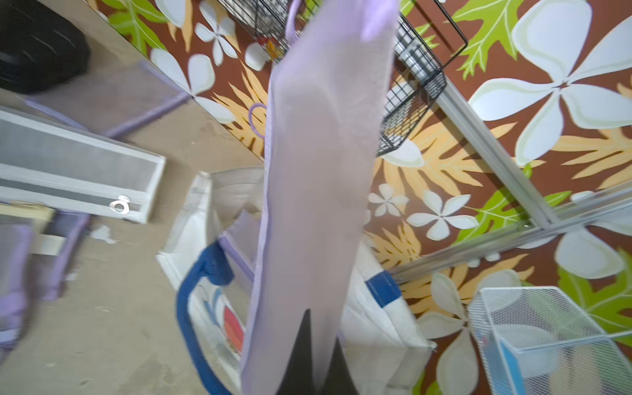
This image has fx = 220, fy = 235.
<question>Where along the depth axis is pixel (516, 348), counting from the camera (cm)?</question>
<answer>36.0</answer>
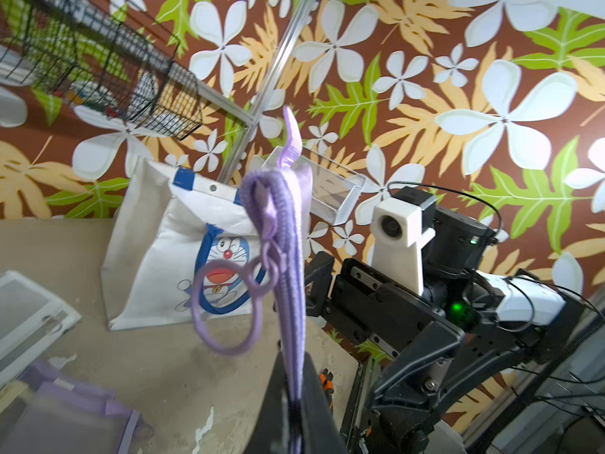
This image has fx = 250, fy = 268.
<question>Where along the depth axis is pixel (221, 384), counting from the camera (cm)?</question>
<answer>43.3</answer>
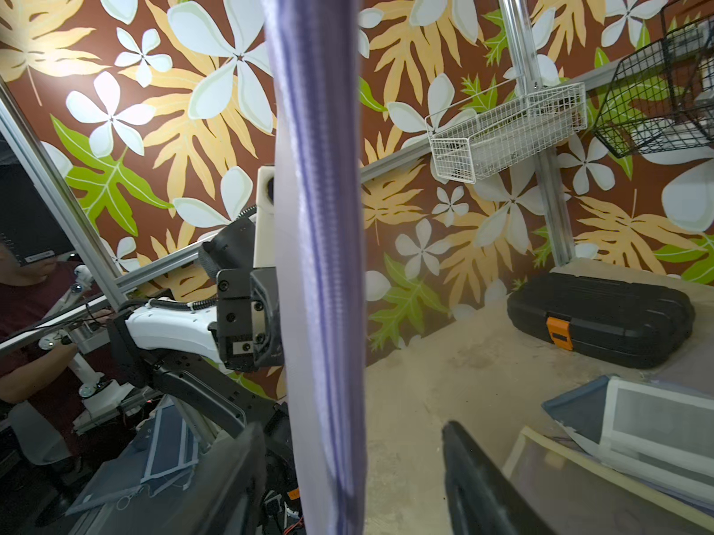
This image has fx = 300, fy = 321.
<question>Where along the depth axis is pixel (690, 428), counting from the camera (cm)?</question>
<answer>33.3</answer>
